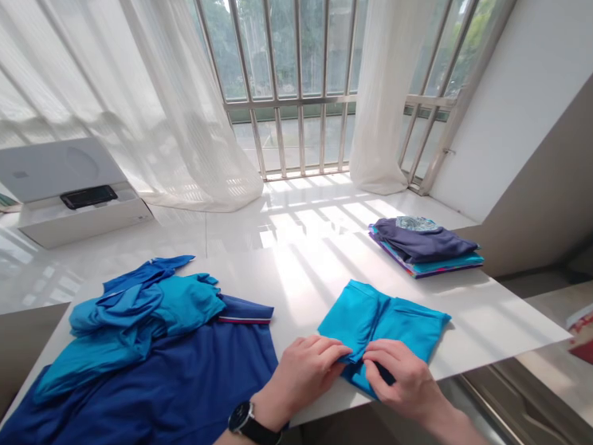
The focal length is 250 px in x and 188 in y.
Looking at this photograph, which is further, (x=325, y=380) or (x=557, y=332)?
(x=557, y=332)

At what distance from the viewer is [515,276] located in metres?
1.174

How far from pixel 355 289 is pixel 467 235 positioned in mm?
643

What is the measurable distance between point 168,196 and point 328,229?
761mm

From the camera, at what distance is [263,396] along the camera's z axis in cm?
31.4

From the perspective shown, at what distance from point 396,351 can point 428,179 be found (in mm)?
905

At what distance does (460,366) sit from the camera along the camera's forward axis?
38.1cm

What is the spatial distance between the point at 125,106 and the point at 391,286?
108.1 centimetres

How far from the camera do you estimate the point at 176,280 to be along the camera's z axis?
52.3 cm

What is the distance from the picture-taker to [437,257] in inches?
20.42

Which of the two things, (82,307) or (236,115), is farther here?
(236,115)

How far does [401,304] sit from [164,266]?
553 mm

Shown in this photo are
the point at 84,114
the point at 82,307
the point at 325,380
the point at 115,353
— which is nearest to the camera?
the point at 325,380

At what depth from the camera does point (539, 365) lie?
1.941 feet

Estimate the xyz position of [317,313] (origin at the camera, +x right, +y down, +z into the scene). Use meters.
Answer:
(0.043, 0.238, 0.476)

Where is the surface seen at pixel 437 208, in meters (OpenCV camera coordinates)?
(0.577, -0.072, 1.009)

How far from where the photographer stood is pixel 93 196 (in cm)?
97.8

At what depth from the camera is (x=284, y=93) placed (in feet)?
3.206

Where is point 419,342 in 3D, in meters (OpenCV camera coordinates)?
(0.209, 0.268, 0.402)

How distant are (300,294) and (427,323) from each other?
246 mm

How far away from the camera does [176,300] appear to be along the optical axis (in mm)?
465

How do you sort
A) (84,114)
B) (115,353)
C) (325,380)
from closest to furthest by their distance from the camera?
1. (325,380)
2. (115,353)
3. (84,114)
